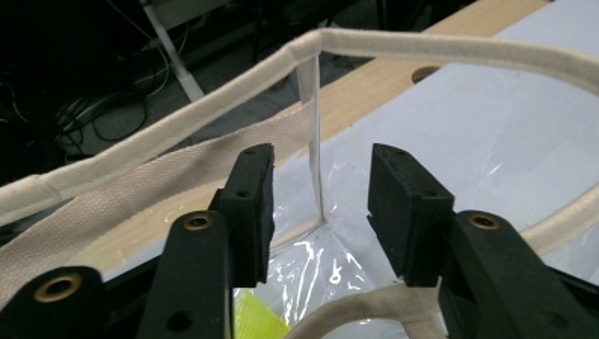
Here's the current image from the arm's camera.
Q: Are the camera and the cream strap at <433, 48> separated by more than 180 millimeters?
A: Nope.
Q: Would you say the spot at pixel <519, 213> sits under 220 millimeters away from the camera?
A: Nope.
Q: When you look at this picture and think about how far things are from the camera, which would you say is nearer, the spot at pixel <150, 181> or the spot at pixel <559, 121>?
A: The spot at pixel <150, 181> is closer to the camera.
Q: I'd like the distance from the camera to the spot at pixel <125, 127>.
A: The camera is 1442 millimeters from the spot at pixel <125, 127>.
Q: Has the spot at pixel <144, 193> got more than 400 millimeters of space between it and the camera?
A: Nope.
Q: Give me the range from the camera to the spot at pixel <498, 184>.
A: Somewhere near 305 millimeters.
